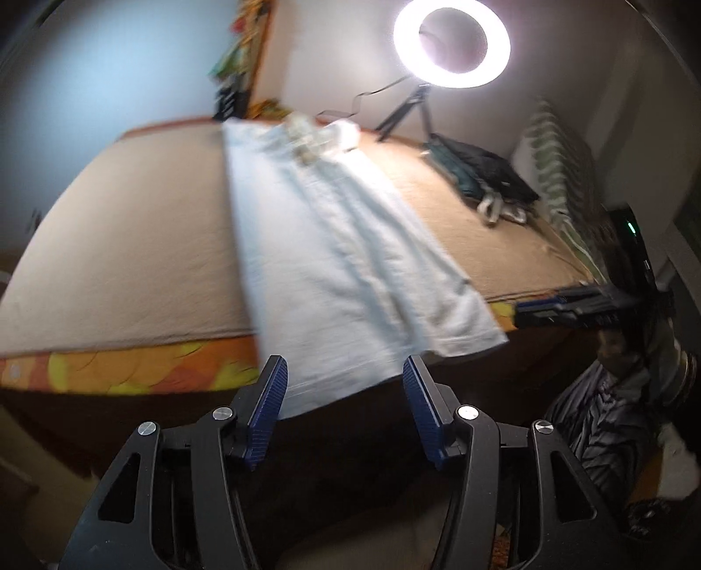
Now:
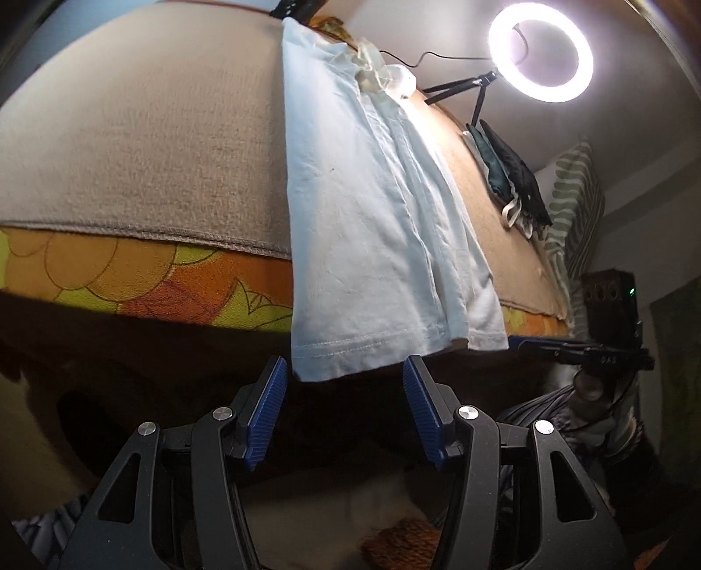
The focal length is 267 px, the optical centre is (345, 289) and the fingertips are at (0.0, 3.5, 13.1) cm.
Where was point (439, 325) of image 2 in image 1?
[405, 347]
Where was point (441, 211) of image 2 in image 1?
[394, 245]
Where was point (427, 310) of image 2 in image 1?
[390, 337]
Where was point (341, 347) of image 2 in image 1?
[305, 387]
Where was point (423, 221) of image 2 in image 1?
[377, 261]
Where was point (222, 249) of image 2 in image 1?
[209, 339]
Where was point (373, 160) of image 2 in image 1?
[316, 228]
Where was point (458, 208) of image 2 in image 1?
[416, 233]
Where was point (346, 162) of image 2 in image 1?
[289, 242]
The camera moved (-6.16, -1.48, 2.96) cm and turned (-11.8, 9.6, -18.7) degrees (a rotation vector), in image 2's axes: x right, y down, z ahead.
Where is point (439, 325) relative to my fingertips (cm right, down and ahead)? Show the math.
Same point in image 1: (405, 347)
Lens distortion: small
With the camera's turn undone = (405, 347) rotated by (11.8, -9.6, 18.7) degrees = (347, 300)
Shift in x = 347 − 439 = -92 px
Pixels from centre = 347 − 345 = 2 px
Depth = (focal length × move right − pixels from centre × move ahead) / shift = (267 × (-6.16) − 2 × 2.96) / (-92) = (-1644.72 − 5.92) / (-92) = -1650.64 / (-92) = 17.9 cm
Right of the camera ≈ 6.6 cm
Down from the camera ≈ 2.6 cm
Offset = (right, down, depth) − fingertips = (6.6, 2.6, 17.9) − (0.0, 3.5, 13.1) = (6.6, -0.9, 4.8) cm
Would the fingertips close on that exact spot? no
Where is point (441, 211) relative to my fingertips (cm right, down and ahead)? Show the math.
Same point in image 1: (394, 245)
Lens distortion: too large to triangulate
Depth ≈ 23.4 cm
Right of the camera ≈ 9.1 cm
Down from the camera ≈ -7.3 cm
Offset = (right, down, depth) − fingertips = (9.1, -7.3, 23.4) − (0.0, 3.5, 13.1) = (9.1, -10.8, 10.3) cm
Would the fingertips close on that exact spot? no
